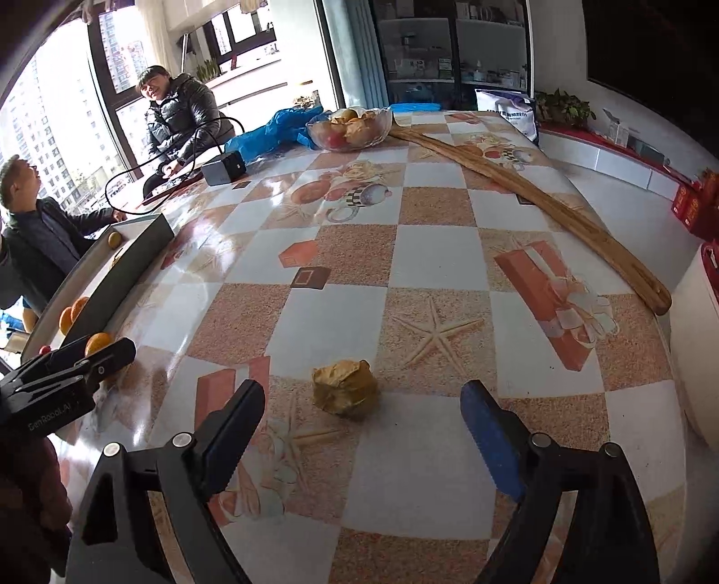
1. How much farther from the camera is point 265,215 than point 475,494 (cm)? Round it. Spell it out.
Sixteen centimetres.
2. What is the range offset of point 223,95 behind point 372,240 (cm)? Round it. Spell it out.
One hundred six centimetres.
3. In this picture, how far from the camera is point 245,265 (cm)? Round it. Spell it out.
Twenty-one centimetres.
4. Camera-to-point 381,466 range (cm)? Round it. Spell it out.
Ten centimetres.
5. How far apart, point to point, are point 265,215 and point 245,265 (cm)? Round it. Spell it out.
Seven centimetres.
